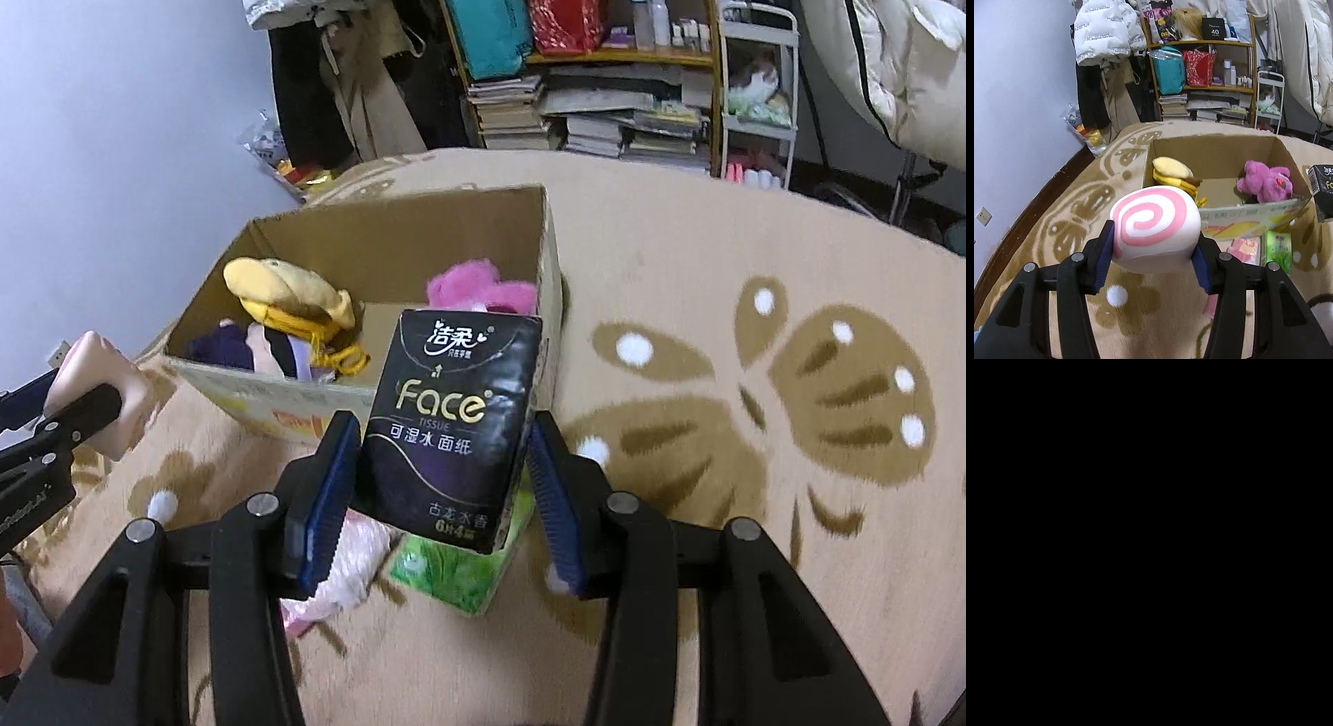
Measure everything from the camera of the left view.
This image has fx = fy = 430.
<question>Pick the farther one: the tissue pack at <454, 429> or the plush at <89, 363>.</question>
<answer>In terms of distance to the camera, between the tissue pack at <454, 429> and the plush at <89, 363> the larger belongs to the plush.</answer>
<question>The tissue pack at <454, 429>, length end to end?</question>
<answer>The estimated length of the tissue pack at <454, 429> is 6.3 centimeters.</answer>
